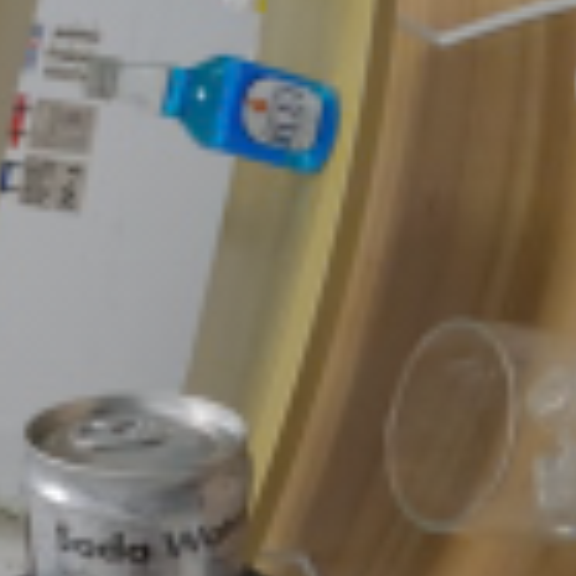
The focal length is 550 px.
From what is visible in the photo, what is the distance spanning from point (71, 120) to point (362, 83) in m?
1.876

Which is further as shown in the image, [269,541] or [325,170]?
[269,541]

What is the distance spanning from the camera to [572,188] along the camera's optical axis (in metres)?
0.274

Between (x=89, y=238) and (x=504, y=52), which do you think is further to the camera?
(x=89, y=238)

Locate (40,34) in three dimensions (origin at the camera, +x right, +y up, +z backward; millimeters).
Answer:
(-852, 970, -1704)

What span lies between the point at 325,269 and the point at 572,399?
102 millimetres

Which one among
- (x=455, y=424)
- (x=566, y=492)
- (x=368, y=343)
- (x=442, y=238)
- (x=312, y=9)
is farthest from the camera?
(x=368, y=343)

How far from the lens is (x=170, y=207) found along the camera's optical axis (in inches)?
77.94

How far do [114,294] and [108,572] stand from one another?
1.981 meters

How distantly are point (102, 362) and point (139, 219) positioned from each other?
578 millimetres

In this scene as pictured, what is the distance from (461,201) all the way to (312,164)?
20.3cm

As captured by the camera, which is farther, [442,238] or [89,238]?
[89,238]

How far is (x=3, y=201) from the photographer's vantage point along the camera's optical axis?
1.774m

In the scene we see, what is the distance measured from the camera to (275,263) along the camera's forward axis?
255 mm

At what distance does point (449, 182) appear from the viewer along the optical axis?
15.71 inches

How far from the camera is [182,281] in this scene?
2047mm

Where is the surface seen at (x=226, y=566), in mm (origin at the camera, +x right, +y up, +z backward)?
(-10, -58, -102)

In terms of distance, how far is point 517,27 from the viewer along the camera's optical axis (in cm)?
32.3

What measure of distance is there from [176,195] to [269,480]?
73.30 inches

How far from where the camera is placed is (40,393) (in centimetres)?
194.8

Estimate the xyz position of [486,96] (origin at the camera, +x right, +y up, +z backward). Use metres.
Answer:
(0.154, 0.137, -0.360)

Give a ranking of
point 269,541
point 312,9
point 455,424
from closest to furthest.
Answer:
point 455,424
point 312,9
point 269,541

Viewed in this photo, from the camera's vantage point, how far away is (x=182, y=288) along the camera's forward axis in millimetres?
2050
